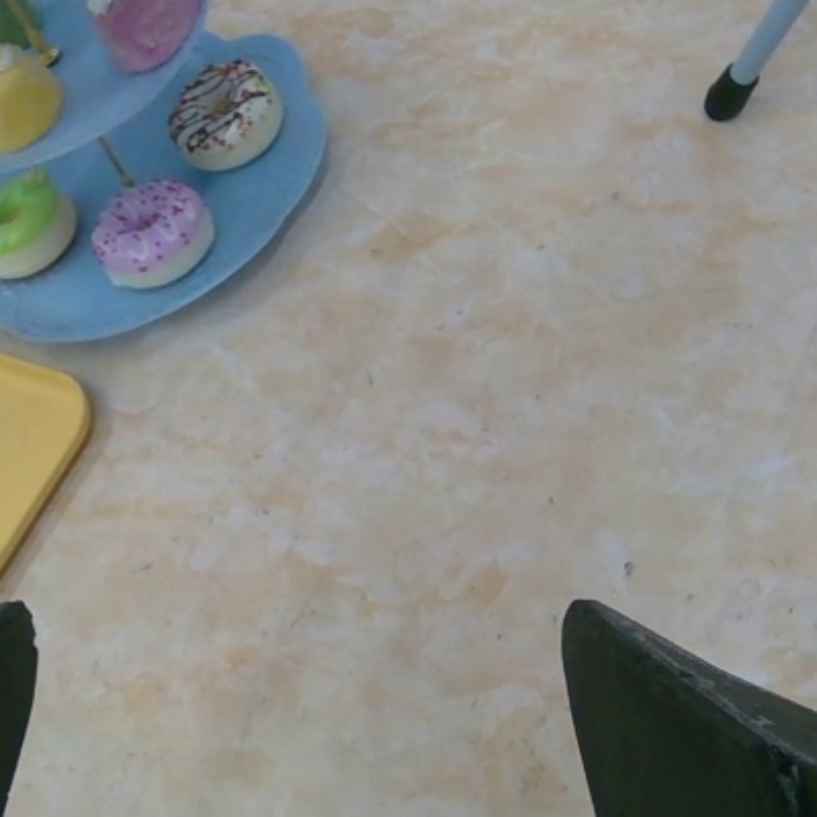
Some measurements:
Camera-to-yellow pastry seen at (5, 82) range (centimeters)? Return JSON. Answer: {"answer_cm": 43.5}
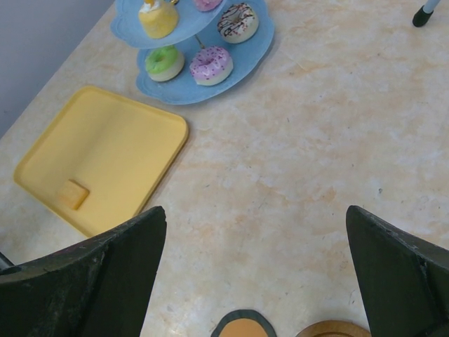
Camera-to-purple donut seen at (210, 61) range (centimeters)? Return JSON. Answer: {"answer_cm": 47.2}
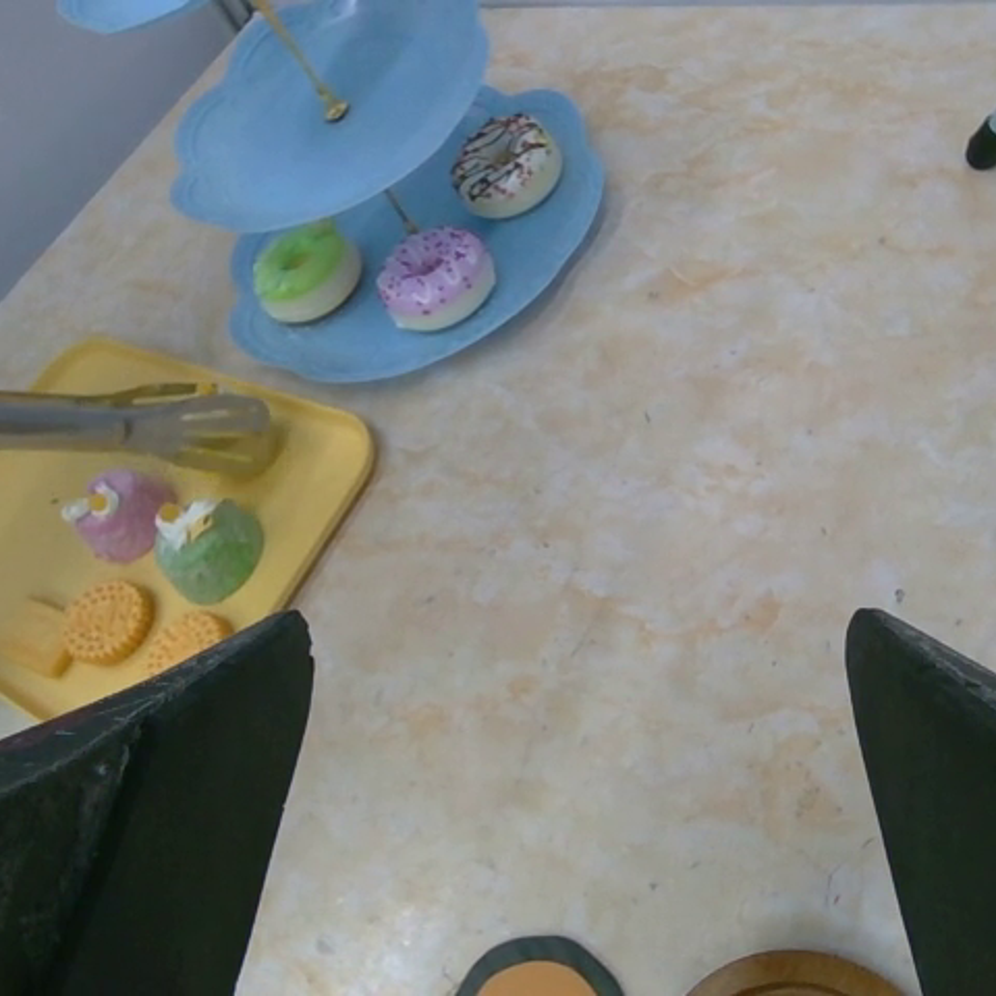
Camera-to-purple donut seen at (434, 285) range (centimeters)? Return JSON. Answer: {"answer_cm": 51.1}
